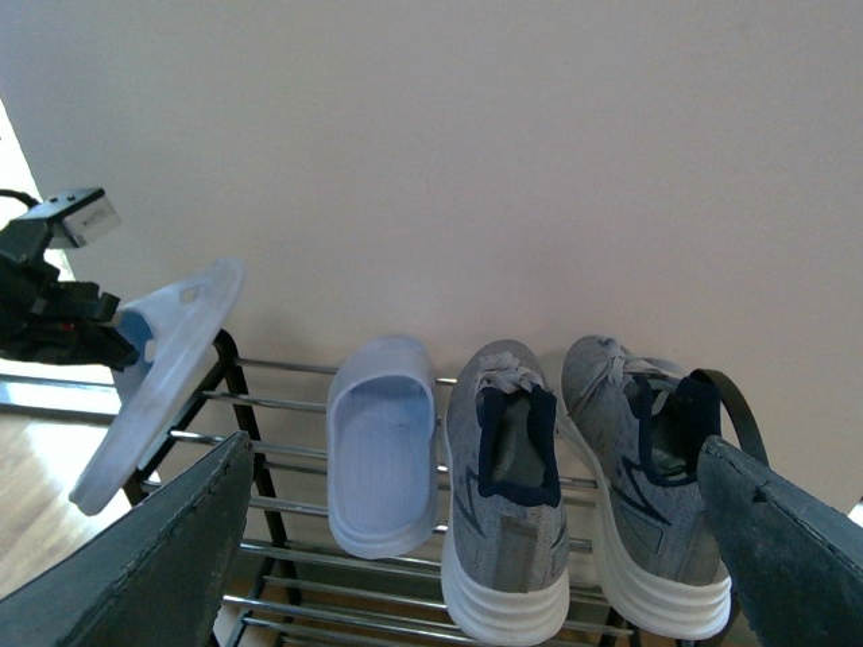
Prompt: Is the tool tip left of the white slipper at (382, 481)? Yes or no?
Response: no

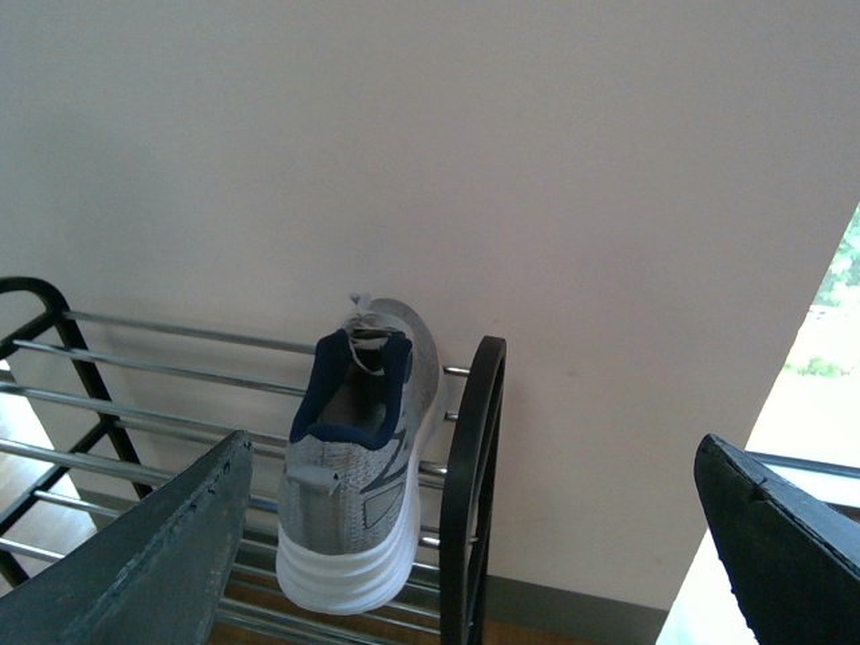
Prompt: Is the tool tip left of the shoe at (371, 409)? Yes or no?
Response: no

